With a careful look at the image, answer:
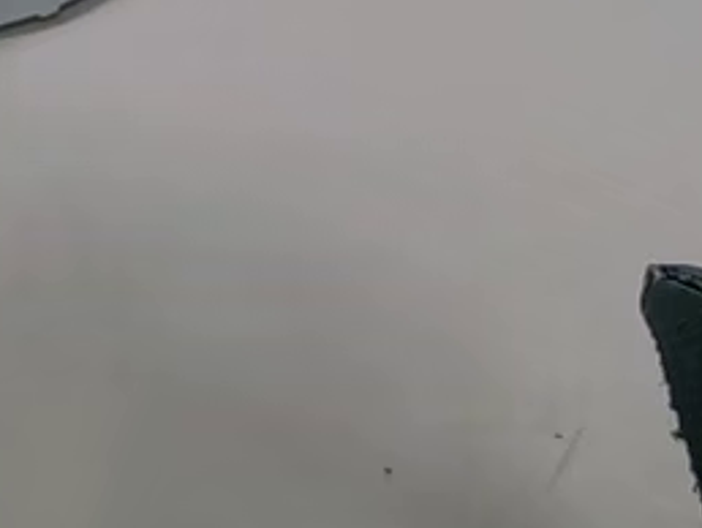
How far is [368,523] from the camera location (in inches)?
7.02

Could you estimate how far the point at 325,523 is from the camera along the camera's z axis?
0.179m

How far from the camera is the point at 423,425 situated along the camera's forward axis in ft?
0.615

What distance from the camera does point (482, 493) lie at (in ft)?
0.588

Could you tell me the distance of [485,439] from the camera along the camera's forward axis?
0.184 m

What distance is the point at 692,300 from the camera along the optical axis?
0.100m
